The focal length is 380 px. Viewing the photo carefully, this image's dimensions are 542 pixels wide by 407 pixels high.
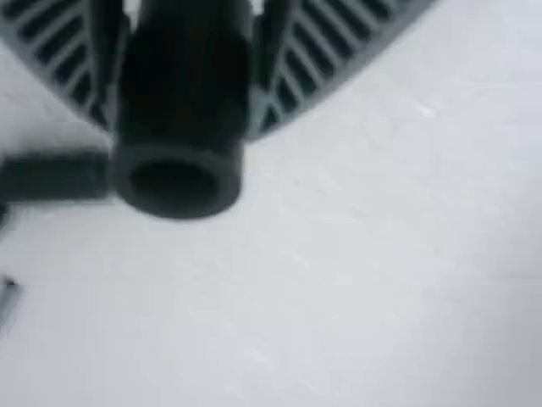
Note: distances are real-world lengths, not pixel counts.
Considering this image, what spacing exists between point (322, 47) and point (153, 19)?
0.104 feet

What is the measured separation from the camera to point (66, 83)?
61 mm

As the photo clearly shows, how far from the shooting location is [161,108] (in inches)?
2.38

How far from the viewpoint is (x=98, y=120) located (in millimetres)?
70

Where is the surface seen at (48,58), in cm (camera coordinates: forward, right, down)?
(5.7, -3.4, -2.1)

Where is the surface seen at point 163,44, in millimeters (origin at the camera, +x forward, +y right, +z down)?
(65, -20, -27)

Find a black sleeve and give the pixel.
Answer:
(178, 160)

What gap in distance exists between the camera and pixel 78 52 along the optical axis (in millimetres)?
58

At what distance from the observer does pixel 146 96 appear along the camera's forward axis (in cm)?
6.2

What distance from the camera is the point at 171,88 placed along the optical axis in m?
0.062

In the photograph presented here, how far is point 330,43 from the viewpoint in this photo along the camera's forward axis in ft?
0.183

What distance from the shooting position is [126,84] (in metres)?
0.064
